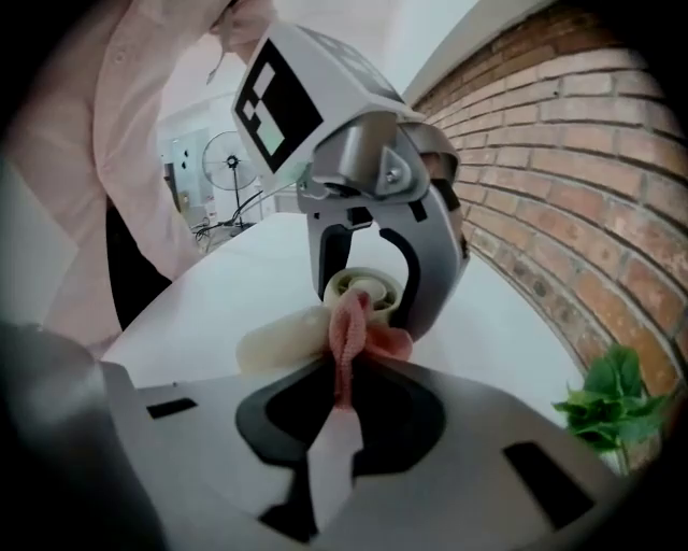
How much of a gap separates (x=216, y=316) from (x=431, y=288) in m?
0.194

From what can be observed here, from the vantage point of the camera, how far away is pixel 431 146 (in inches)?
2.79

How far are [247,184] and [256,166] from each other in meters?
2.570

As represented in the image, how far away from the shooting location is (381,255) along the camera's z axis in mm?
296

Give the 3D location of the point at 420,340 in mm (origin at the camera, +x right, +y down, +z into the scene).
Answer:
(76, 67, 145)

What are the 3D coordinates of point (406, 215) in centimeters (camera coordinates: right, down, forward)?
(3.9, -3.5, 9.3)

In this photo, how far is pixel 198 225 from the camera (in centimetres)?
230.4

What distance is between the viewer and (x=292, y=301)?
6.82 inches

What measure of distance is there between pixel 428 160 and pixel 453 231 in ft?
0.138

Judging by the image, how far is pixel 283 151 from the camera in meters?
0.082

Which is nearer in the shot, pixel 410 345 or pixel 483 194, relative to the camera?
pixel 410 345

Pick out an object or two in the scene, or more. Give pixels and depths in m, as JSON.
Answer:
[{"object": "pink cloth", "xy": [347, 334], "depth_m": 0.086}]

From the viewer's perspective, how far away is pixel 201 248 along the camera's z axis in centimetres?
182.5

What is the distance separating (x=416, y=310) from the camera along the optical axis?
10.7 centimetres

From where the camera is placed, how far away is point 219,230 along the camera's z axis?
2277mm

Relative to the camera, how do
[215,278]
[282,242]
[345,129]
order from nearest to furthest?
1. [345,129]
2. [215,278]
3. [282,242]

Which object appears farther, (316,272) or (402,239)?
(316,272)

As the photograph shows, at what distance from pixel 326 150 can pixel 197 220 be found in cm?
360.5
